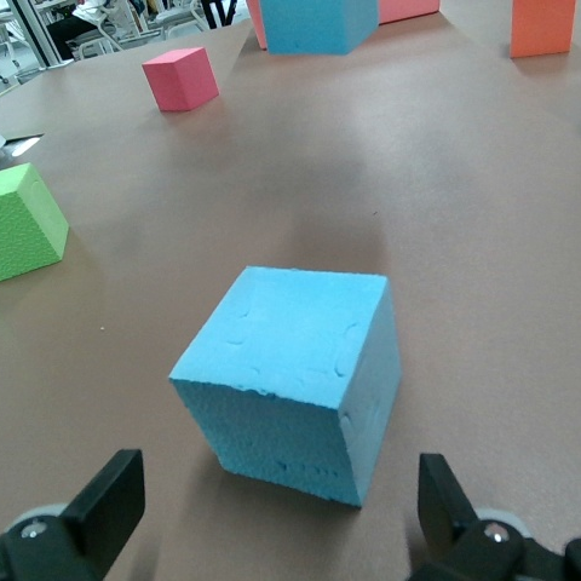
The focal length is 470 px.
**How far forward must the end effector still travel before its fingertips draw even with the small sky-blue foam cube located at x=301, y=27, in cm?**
approximately 15.8 cm

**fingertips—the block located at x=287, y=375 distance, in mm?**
approximately 41 mm

